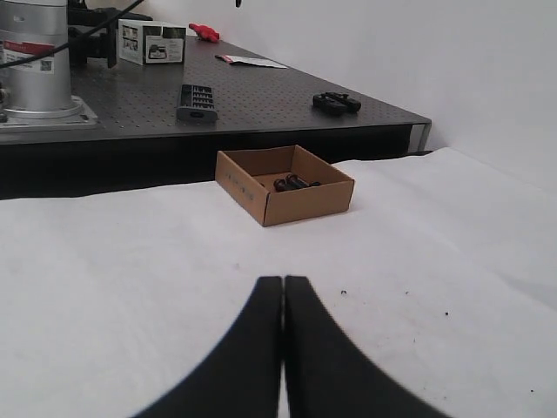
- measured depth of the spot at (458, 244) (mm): 590
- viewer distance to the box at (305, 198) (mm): 577
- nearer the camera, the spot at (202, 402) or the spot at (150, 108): spot at (202, 402)
